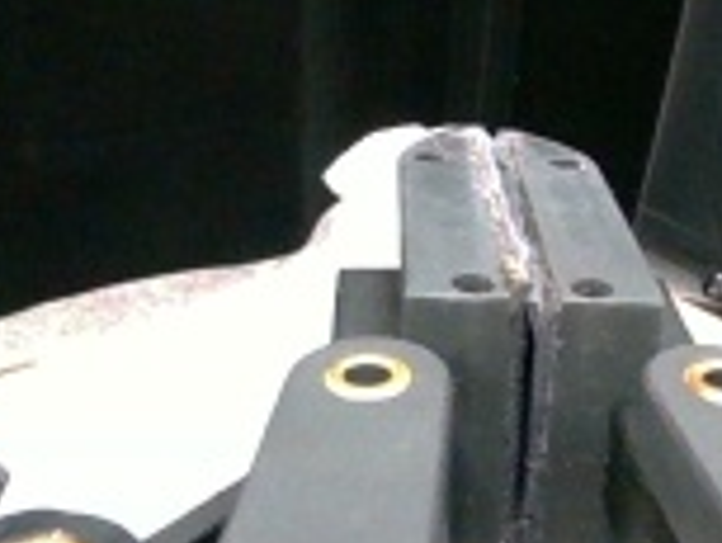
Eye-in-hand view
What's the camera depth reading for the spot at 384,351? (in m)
Looks like 0.08 m.

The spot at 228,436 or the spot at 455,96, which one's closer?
Should be the spot at 228,436.

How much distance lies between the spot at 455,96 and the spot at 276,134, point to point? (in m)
Somewhere around 0.31 m.

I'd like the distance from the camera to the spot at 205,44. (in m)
The spot at 205,44 sits about 1.38 m away.

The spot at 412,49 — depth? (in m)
I'd estimate 1.60 m.

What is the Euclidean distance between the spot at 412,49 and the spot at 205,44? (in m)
It's about 0.37 m.

